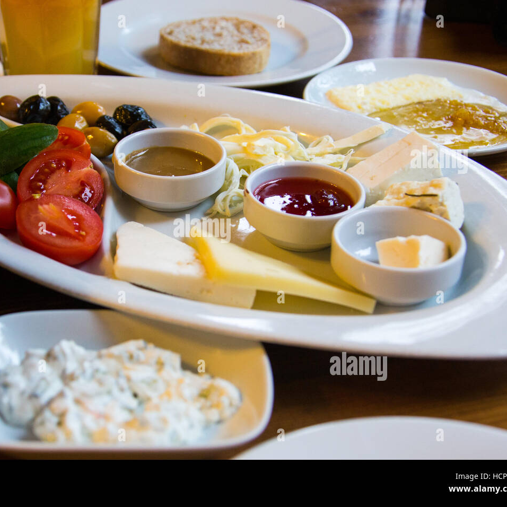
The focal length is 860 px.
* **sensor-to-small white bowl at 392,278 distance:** 42 cm
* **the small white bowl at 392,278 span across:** 7 cm
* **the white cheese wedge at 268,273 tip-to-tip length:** 10 cm
